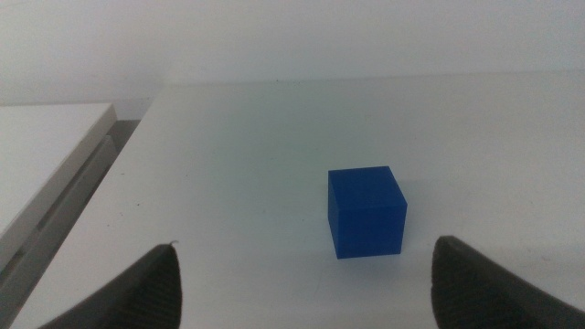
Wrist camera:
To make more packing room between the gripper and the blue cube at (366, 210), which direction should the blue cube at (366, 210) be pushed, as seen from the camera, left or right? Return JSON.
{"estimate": "right"}
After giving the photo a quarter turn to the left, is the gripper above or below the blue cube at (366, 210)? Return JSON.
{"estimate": "below"}
